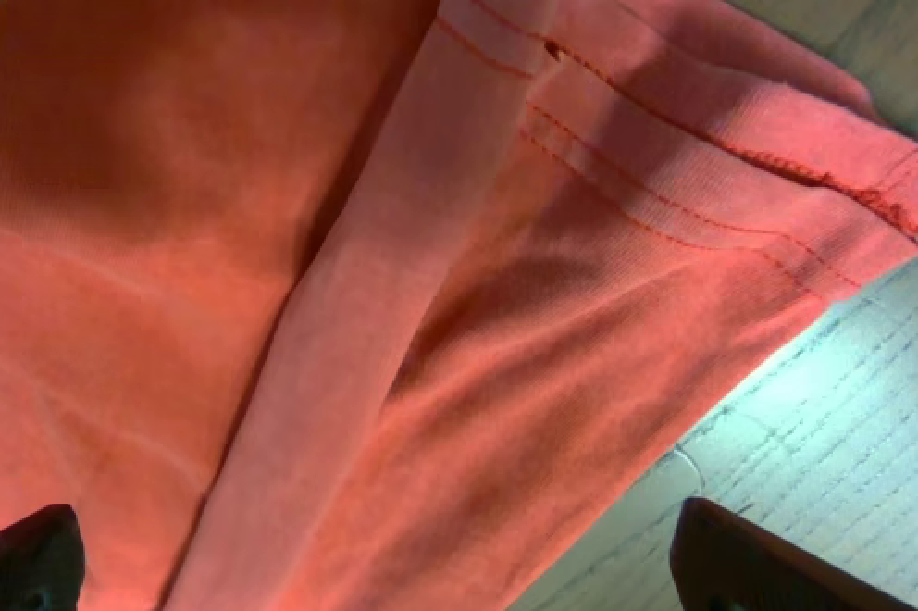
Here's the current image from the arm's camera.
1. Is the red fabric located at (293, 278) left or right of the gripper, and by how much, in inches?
For the red fabric located at (293, 278): 0.8 inches to the left.
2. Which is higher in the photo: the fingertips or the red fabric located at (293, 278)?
The red fabric located at (293, 278) is higher in the photo.
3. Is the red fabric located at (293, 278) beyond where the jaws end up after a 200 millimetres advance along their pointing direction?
no
